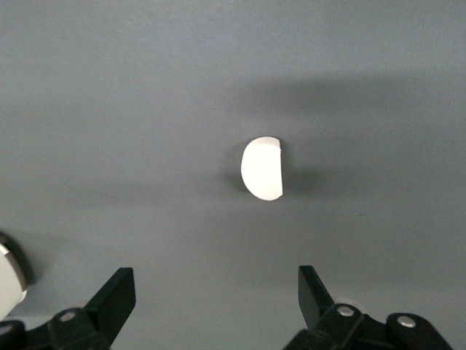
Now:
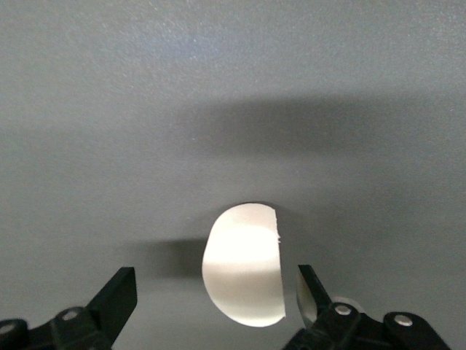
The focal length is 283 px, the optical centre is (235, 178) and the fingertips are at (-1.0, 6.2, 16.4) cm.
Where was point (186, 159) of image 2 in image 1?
[232, 113]
